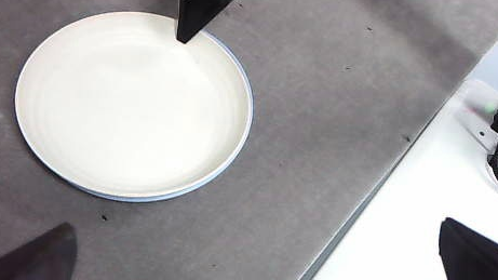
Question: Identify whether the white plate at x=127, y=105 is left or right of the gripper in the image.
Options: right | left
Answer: left

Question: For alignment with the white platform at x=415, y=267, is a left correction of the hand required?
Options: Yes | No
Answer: No

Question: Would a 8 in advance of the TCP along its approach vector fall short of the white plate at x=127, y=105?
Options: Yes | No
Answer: Yes

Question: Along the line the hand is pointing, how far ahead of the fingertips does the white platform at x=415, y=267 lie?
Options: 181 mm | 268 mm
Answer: 268 mm

